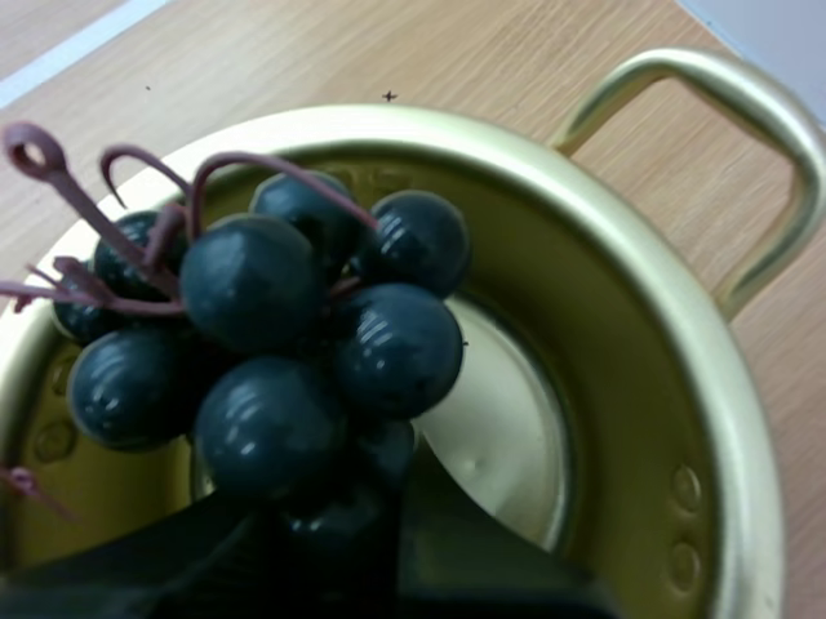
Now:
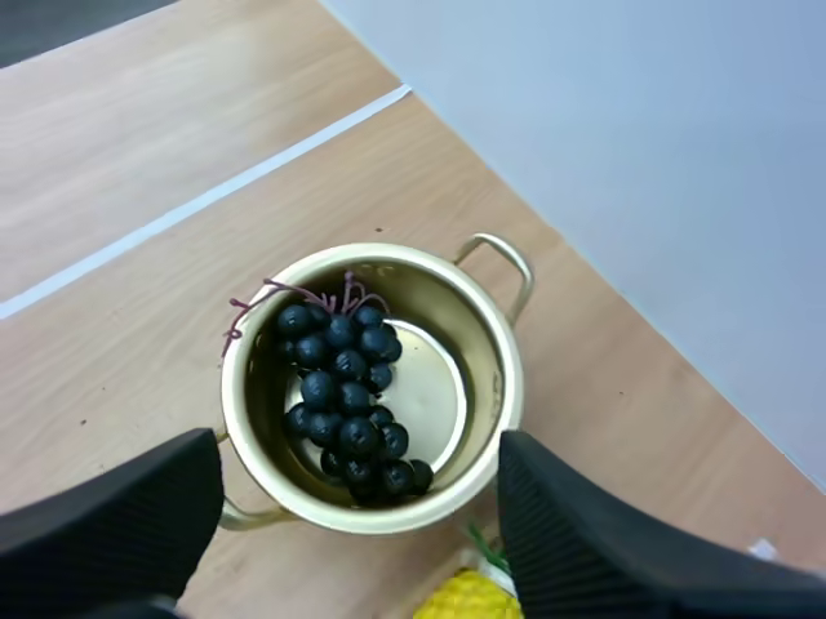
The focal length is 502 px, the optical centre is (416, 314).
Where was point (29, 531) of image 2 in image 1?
on the gripper
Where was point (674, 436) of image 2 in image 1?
out of view
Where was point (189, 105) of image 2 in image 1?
out of view
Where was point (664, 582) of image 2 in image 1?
on the gripper
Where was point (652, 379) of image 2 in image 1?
out of view
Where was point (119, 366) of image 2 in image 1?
out of view
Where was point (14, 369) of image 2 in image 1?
out of view
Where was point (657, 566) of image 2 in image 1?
on the gripper
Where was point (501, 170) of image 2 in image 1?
out of view
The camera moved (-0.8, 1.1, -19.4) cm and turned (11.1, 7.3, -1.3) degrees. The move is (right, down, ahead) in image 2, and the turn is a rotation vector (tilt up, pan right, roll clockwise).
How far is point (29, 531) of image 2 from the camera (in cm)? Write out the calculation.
Match in image 1: it moves with the camera, so can't triangulate
Depth ~ 6.5 cm
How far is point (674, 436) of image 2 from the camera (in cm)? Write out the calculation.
Match in image 1: out of view, so can't triangulate
Depth ~ 34.7 cm
